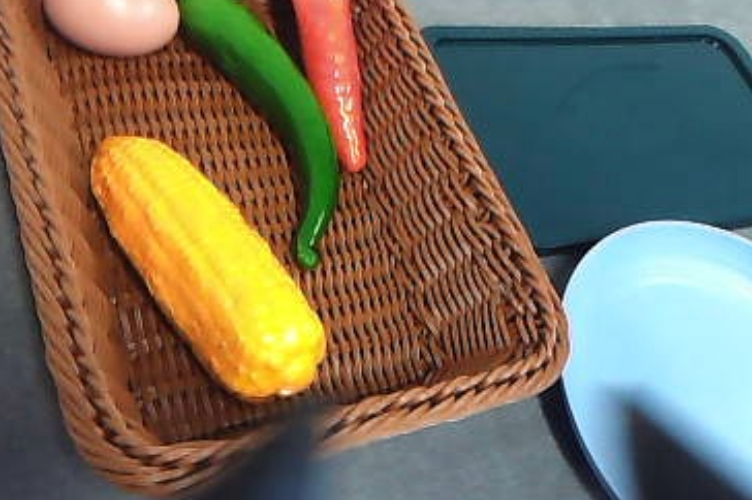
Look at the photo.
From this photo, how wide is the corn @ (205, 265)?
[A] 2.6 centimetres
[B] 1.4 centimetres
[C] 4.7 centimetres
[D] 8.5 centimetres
C
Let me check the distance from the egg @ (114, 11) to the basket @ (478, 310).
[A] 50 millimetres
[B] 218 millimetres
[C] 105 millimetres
B
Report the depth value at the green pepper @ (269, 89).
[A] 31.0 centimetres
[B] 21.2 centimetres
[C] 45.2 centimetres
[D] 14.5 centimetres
C
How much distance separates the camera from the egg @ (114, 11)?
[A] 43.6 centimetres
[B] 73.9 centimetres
A
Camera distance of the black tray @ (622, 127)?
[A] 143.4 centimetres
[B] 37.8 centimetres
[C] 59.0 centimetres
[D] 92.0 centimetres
C
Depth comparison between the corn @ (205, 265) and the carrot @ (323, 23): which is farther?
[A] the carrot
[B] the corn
A
